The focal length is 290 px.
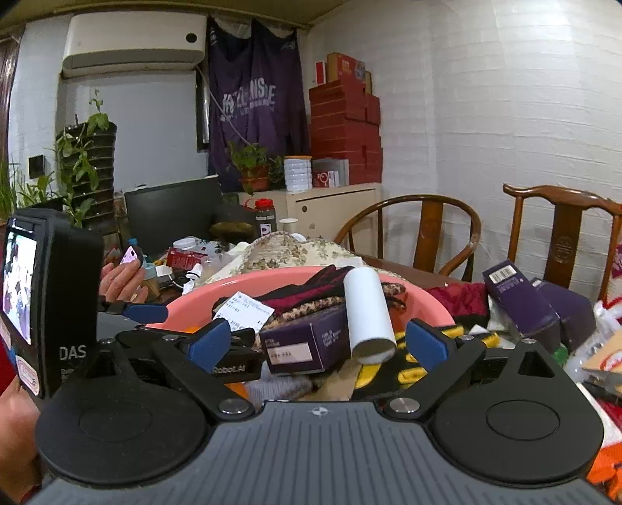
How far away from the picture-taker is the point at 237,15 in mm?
1306

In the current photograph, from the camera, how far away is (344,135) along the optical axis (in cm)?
134.8

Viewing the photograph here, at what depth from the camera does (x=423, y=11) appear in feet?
3.59

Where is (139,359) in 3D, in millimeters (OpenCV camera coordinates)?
(-54, 32, 70)

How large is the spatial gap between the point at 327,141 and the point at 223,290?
1.20 meters

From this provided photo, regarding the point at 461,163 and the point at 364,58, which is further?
the point at 364,58

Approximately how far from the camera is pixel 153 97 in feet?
4.16

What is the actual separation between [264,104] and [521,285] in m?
1.67

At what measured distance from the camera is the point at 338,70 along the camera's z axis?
1.26 metres

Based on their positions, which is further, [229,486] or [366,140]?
[366,140]

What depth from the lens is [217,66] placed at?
1334 mm

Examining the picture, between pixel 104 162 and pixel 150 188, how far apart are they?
41.8 cm

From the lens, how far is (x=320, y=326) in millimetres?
238

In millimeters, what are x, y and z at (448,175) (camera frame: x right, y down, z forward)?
(650, -389, 1345)

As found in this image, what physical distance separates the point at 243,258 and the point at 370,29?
5.388 ft

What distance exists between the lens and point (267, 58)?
1487 mm

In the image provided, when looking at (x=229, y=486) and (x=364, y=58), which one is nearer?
(x=229, y=486)

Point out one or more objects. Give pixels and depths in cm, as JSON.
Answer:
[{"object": "purple box", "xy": [307, 342], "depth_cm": 23.2}, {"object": "white roll", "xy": [369, 315], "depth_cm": 24.8}]
